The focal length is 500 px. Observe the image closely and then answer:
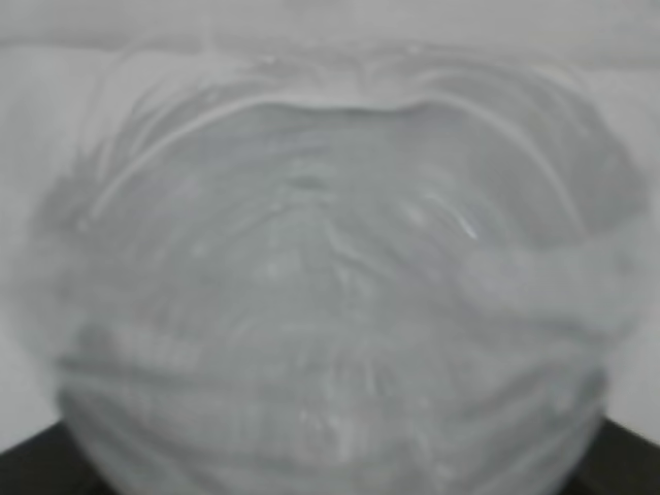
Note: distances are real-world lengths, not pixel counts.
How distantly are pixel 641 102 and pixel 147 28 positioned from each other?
1.227 feet

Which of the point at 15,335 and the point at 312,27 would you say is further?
the point at 312,27

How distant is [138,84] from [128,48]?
0.236 ft

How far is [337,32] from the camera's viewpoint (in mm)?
394

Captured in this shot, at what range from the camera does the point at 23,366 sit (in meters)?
0.209

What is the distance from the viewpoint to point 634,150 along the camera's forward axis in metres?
0.286

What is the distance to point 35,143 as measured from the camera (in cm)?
33.1

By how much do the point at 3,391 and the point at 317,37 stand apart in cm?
31.5

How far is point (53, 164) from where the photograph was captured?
31.1cm

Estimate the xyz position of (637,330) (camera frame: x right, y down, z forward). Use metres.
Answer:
(0.121, 0.040, 0.203)

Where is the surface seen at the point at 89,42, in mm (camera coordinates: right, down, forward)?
(-212, -162, 445)

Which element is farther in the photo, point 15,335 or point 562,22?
point 562,22

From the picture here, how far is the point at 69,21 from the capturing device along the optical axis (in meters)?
0.435

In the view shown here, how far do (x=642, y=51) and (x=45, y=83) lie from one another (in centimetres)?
44.4

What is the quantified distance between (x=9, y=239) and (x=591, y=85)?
0.361 meters

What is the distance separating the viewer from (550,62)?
35.8cm

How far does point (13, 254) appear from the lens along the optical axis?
25.5 centimetres

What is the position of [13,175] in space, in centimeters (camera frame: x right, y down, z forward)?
(-19.2, -3.2, 30.7)

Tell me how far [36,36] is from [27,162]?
201 mm

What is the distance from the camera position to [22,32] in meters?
0.452
